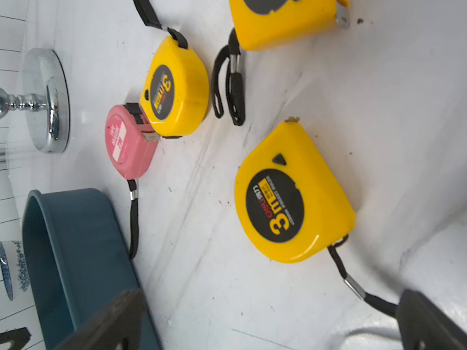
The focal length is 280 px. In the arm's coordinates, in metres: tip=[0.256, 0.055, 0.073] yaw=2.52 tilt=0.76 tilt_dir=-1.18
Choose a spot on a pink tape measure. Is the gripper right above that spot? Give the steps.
Pink tape measure: pixel (130, 136)
Spot straight below the gripper: (343, 248)
Offset right in the image ≈ -0.187 m
Offset up in the image ≈ 0.046 m
Image right, in the arm's axes = (cos(yaw), sin(yaw)) = (cos(2.52), sin(2.52)) = (-0.813, 0.582)
Image up, in the arm's axes = (-sin(yaw), cos(yaw)) = (-0.582, -0.813)
Move = offset right * image right + offset up * image up = -0.187 * (-0.813, 0.582) + 0.046 * (-0.582, -0.813) = (0.125, -0.146) m
Target = tip + move = (0.256, 0.055) + (0.125, -0.146) = (0.381, -0.091) m
Distance to move = sqrt(0.125^2 + (-0.146)^2) = 0.192 m
Lined up (within 0.02 m)? 0.192 >= 0.02, so no
